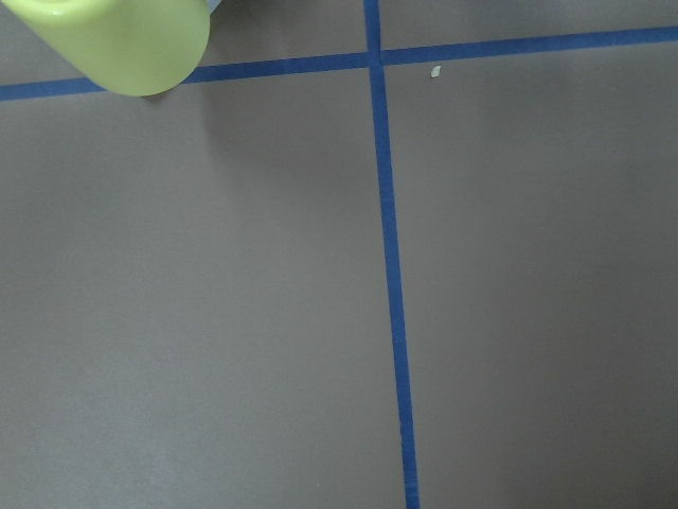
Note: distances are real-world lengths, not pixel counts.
distance from the spot at (105,413) to the spot at (47,125)?
Roughly 8.0 inches.
Measure the straight-line distance from the spot at (552,50) to the spot at (90,178).
It comes to 12.7 inches.
How much distance separates the camera from the spot at (439,431)?
I'd estimate 14.0 inches.
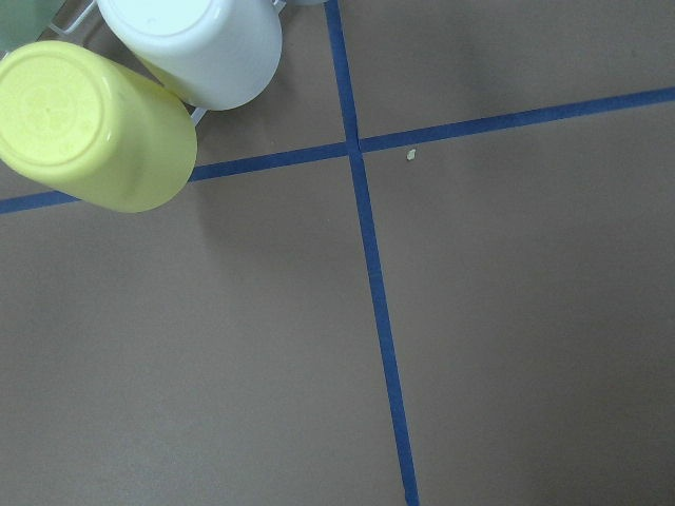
distance from the spot at (381,314) to the spot at (436,211)?
Roughly 3.3 inches.
Measure the straight-line distance from the spot at (599,261) to the spot at (91,229).
It comes to 14.5 inches.
How much distance separates the camera from the spot at (91,229)?
I'd estimate 14.0 inches.
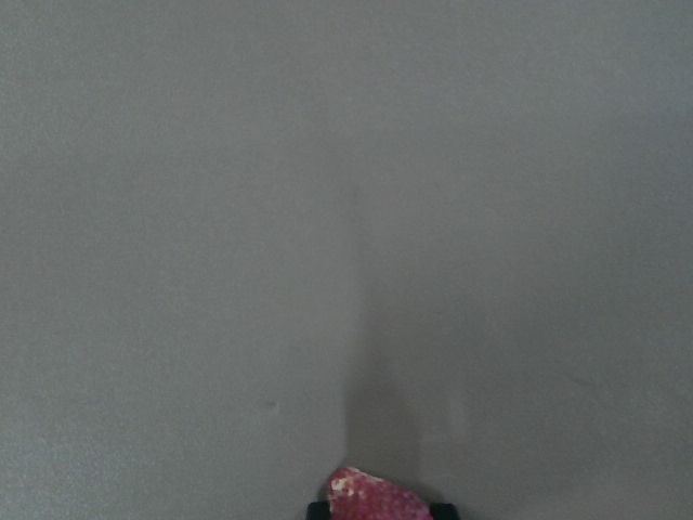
distance from the spot at (233,354) to the spot at (560,218)?
Roughly 4.2 inches.
Measure the straight-line distance from the spot at (358,335) to the spot at (591,384).
It comes to 2.8 inches.
How much distance separates the camera from the spot at (233,354)?
I'd estimate 6.0 inches.
